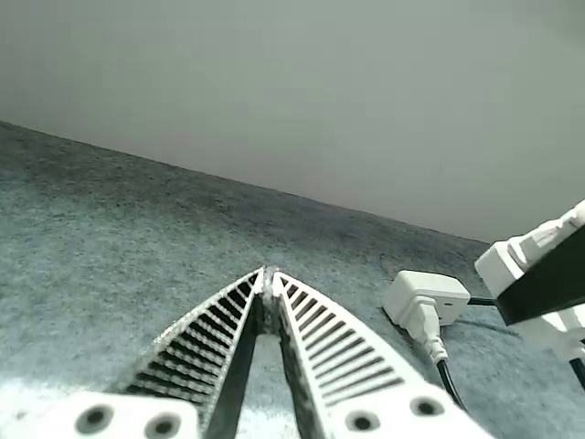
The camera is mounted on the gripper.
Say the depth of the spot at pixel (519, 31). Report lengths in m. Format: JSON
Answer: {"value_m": 0.33}
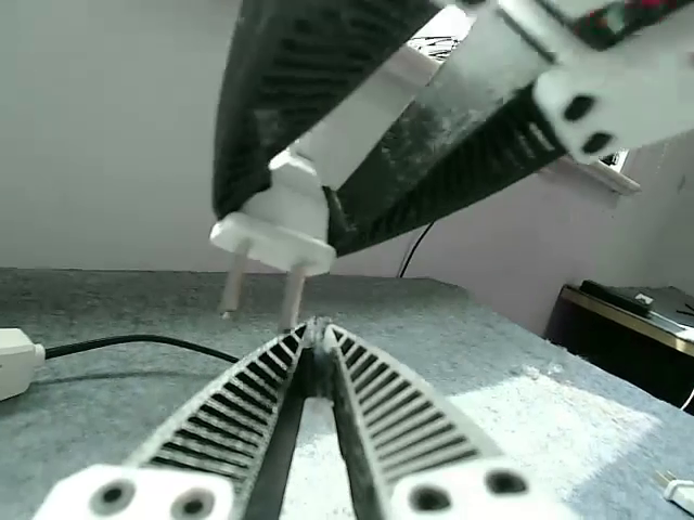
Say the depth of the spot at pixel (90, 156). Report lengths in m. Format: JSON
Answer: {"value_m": 0.35}
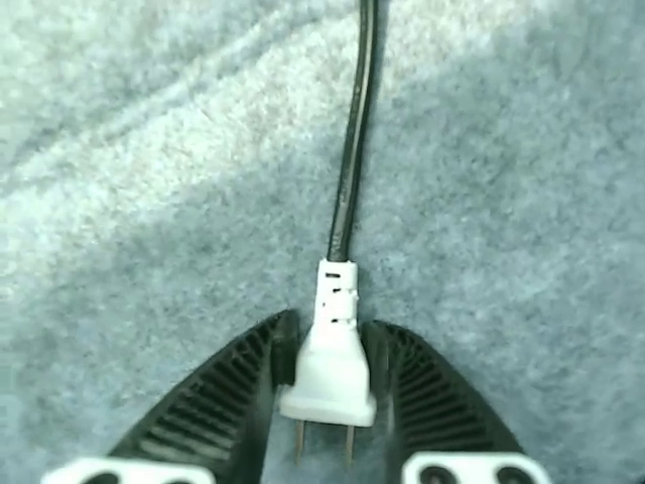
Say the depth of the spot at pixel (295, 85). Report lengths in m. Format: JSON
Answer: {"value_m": 0.13}
